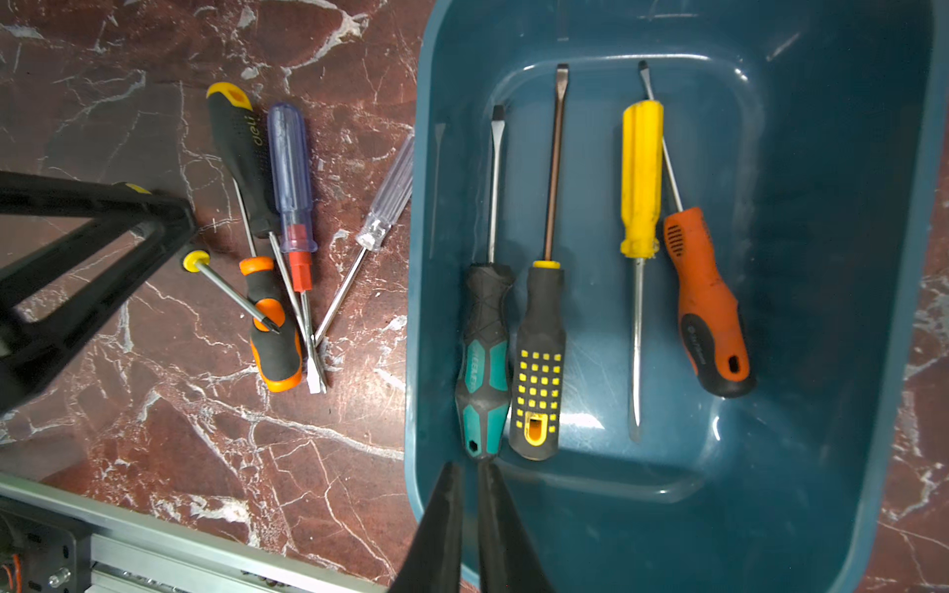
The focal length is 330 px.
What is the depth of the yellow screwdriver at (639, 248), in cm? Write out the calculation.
Physical size ≈ 16.0 cm
Opposite edges: (634, 440), (643, 101)
Size in pixels = √((643 − 634)² + (440 − 101)²) = 339 px
Distance = focal length × physical size / size in pixels = 330 × 16.0 / 339 = 15.6 cm
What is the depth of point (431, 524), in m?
0.071
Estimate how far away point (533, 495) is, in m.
0.181
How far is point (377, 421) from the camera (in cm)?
21.7
